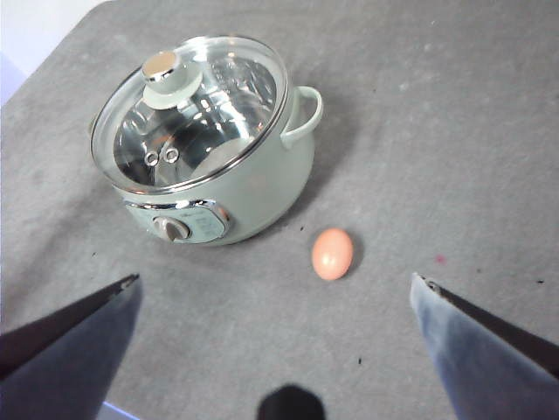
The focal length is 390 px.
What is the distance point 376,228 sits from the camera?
1.464ft

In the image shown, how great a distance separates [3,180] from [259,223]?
536 millimetres

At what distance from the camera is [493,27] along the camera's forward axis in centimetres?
55.4

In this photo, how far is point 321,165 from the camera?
0.515 m

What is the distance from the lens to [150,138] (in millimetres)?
481

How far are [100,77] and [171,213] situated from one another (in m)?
0.536

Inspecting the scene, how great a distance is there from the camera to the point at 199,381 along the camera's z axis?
0.412 metres

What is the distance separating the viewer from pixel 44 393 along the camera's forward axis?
8.1 centimetres

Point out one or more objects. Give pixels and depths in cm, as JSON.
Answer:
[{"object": "egg", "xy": [331, 254], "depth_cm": 40.5}]

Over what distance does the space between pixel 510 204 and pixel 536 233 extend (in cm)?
3.9

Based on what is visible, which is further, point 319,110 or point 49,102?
point 49,102

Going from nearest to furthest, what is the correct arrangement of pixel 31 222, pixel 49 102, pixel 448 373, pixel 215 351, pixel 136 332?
pixel 448 373 → pixel 215 351 → pixel 136 332 → pixel 31 222 → pixel 49 102

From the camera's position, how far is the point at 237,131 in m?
0.535

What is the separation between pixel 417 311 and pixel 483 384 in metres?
0.036

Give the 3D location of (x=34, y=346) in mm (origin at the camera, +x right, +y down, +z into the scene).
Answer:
(-52, 28, 81)

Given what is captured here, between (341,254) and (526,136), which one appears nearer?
(341,254)

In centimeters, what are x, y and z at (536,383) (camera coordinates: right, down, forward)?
(5.1, 3.6, 8.1)

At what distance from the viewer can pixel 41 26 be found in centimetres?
94.6
